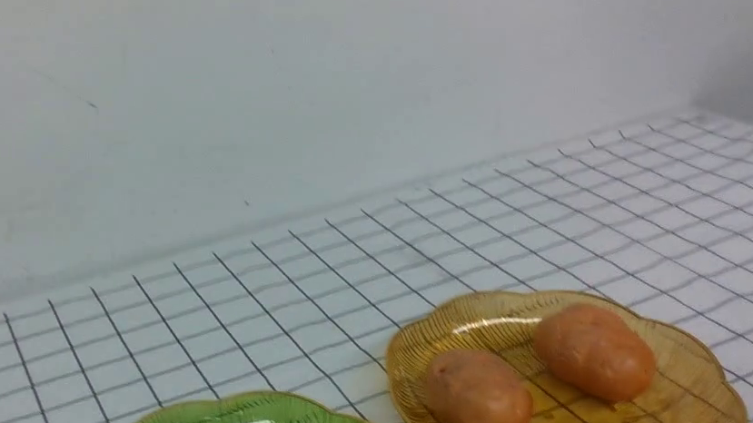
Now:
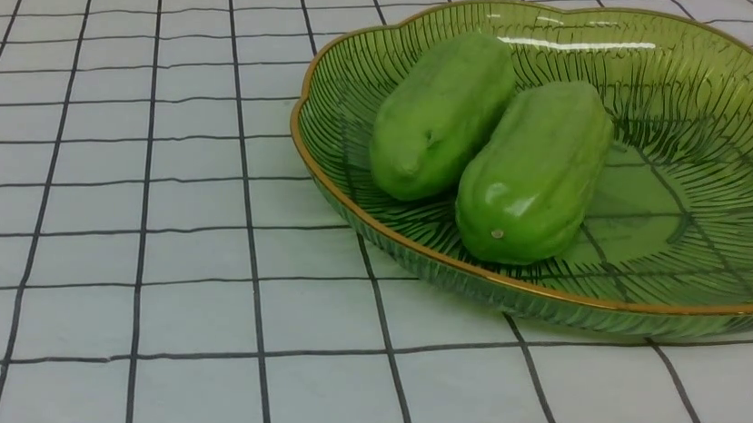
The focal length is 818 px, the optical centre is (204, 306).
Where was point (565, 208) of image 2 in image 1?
out of view
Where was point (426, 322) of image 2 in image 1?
out of view
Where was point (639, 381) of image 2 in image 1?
out of view
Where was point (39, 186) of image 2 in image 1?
out of view
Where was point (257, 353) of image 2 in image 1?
out of view
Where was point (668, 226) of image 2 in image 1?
out of view
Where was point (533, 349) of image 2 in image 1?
out of view
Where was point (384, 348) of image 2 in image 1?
out of view
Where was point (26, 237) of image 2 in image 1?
out of view
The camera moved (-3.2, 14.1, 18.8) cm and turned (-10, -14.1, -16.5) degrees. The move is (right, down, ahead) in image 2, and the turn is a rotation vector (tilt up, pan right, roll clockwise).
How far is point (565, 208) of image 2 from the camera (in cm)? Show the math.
In image 1: out of view, so can't triangulate
Estimated depth ≈ 31.3 cm
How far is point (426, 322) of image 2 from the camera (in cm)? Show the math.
In image 1: out of view, so can't triangulate
Estimated depth ≈ 31.7 cm
